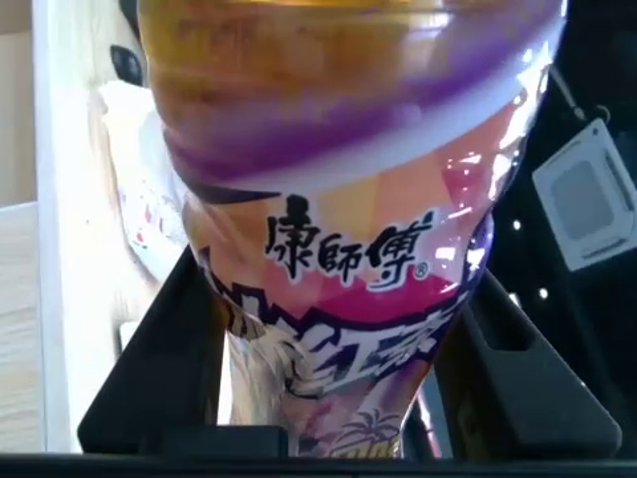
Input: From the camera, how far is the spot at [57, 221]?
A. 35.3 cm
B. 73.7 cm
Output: A
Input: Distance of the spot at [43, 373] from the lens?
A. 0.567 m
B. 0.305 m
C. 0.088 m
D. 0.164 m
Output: B
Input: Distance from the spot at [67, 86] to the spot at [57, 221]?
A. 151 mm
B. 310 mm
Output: A
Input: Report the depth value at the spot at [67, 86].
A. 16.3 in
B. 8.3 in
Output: A
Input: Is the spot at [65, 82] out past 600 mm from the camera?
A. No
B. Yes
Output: A
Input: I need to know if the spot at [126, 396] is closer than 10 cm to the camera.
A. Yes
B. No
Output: A
